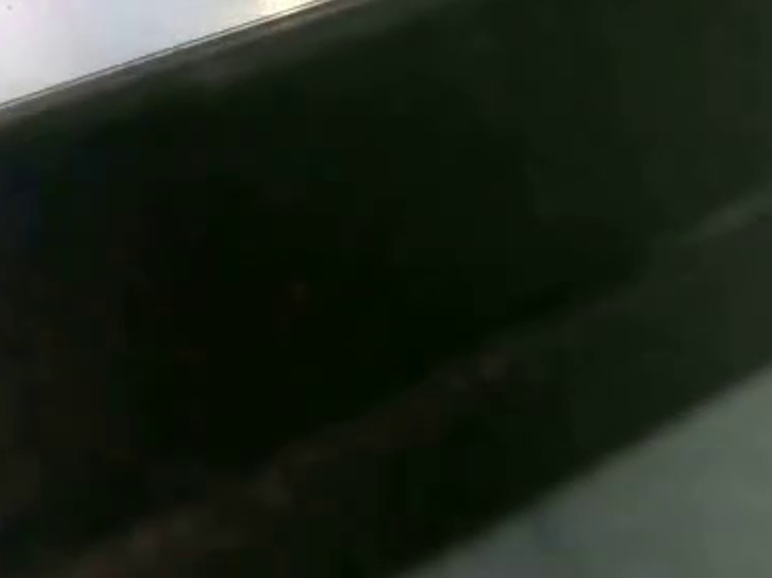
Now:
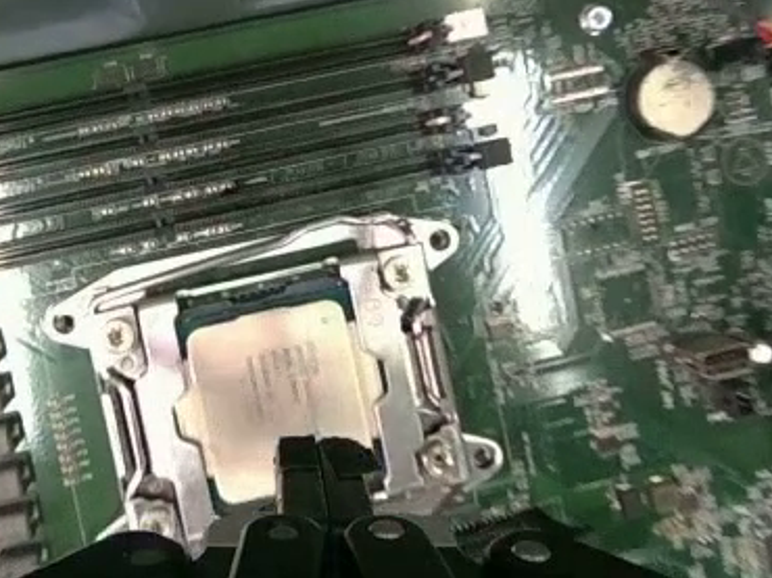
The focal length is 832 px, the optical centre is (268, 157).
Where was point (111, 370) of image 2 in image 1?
out of view
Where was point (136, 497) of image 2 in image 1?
out of view
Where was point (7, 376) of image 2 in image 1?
out of view
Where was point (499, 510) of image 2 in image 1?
out of view
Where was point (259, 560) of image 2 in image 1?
on the gripper
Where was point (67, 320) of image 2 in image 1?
out of view
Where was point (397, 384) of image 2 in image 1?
out of view
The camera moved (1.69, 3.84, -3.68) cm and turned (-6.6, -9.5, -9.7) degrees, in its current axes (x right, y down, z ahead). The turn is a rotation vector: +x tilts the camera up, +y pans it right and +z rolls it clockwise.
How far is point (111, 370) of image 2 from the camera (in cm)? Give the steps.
In image 1: out of view, so can't triangulate
Depth by eye ~ 19.7 cm
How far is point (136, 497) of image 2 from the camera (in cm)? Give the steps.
In image 1: out of view, so can't triangulate
Depth by eye ~ 19.6 cm
